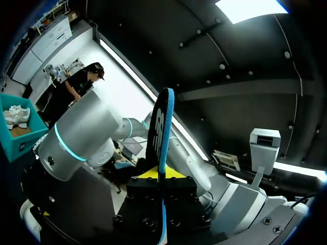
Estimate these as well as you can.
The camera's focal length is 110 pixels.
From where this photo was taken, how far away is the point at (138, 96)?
Depth: 313 cm.
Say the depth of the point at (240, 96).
It's 189 cm away.
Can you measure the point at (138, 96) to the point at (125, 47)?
159 cm
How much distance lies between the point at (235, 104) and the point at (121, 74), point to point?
It's about 323 cm.
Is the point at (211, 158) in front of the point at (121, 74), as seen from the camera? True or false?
False.
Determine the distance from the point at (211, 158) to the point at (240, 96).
Estimated: 327 cm.
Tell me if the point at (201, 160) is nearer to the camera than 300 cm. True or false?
False.
